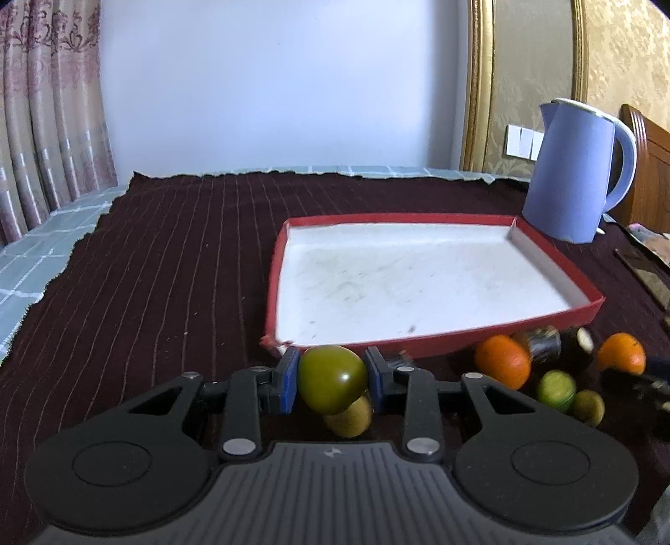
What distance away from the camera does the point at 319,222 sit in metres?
0.351

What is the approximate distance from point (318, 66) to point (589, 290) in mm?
860

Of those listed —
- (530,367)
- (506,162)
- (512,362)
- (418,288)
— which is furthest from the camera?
(506,162)

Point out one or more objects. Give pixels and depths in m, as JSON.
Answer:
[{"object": "dark cloth", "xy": [167, 272], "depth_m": 0.322}, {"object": "green fruit", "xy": [331, 385], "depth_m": 0.121}, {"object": "empty red tray", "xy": [556, 323], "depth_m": 0.226}]

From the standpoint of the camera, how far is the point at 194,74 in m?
0.761

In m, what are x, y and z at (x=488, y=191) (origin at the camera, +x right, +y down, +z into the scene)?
(0.316, -0.177, 0.566)

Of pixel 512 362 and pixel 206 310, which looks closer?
pixel 512 362

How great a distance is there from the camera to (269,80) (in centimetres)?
78.1

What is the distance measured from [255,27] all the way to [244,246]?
30.46 inches

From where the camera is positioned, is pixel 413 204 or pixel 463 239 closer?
pixel 463 239

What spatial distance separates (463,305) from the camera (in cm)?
28.0

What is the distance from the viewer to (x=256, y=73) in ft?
2.519

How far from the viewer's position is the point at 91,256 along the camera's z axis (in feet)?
1.148

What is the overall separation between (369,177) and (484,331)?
0.493 metres

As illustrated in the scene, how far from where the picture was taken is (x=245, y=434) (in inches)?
2.53

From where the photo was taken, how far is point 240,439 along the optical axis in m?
0.062

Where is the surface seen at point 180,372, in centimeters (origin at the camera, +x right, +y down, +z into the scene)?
(-11.5, 7.1, 21.0)

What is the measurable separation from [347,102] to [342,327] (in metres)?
0.786
